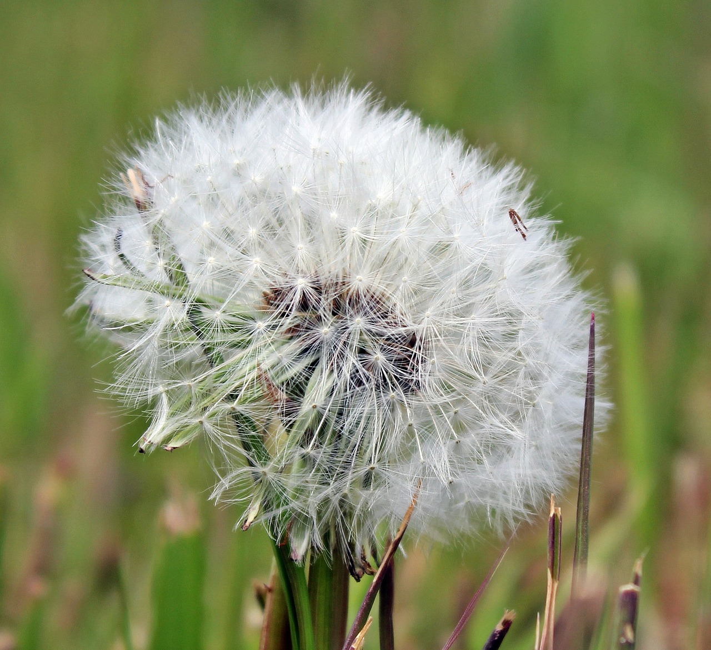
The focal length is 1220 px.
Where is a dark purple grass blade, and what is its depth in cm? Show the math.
Location: (586, 469)
Endpoints: (573, 597), (592, 314)
Apparent size = sqrt((592 - 573)**2 + (597 - 314)**2) = 284 px
Actual size ~ 2.1 cm
Distance from the camera = focal length * actual size / apparent size = 1220 * 2.1 / 284 = 9.0 cm
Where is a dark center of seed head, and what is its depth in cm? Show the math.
Location: (348, 333)
Endpoints: (269, 289), (421, 373)
Apparent size = sqrt((421 - 269)**2 + (373 - 289)**2) = 174 px
Actual size ~ 1.5 cm
Distance from the camera = focal length * actual size / apparent size = 1220 * 1.5 / 174 = 10.5 cm
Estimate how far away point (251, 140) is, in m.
0.111
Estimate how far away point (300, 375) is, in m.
0.101
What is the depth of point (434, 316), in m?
0.103
